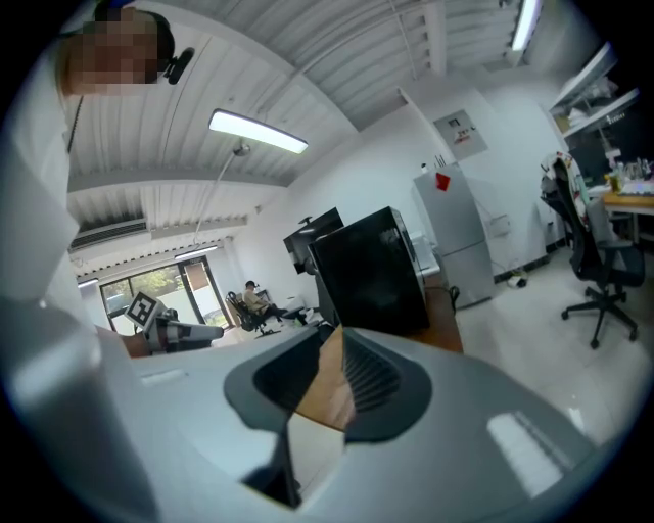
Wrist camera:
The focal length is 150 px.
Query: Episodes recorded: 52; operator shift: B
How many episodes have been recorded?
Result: 52 episodes have been recorded.
Query: How far does the camera sit from pixel [199, 263]?
Result: 4.01 metres or so.
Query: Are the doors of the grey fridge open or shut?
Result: Shut
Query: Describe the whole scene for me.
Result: A wide-angle view shows a bright room with white walls, a ribbed white ceiling and long ceiling lights. A person with a blurred face stands close by at the upper left, and another person sits in a chair near the windows. A dark screen, a grey fridge and a black office chair are also in view.
Query: Could you work out the distance between the point near [368, 270] and pixel [287, 263]?
Result: Approximately 2.97 metres.
Query: Is it more than 1 metre from the camera to the point near [368, 270]? Return a boolean.
Result: false
Query: Tell me the distance from the camera to pixel [371, 164].
Result: Somewhere near 2.01 metres.
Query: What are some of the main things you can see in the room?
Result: There are two people, a grey fridge, a large dark screen, office chairs, ceiling lights and windows.
